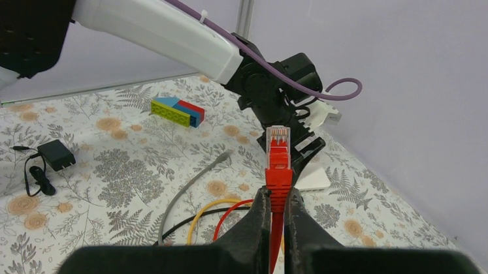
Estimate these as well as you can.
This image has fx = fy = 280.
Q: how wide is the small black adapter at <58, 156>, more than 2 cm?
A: yes
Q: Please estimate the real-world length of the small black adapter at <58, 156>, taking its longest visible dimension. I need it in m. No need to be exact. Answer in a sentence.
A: A ruler laid along the small black adapter at <58, 156> would read about 0.05 m.
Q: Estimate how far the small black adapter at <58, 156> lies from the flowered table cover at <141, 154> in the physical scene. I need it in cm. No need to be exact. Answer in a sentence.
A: The straight-line distance between the flowered table cover at <141, 154> and the small black adapter at <58, 156> is 13 cm.
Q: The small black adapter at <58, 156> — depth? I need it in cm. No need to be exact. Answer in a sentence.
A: The small black adapter at <58, 156> has a depth from the camera of 49 cm.
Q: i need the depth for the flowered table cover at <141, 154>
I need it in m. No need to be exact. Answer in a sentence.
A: The flowered table cover at <141, 154> lies at roughly 0.57 m from the camera.
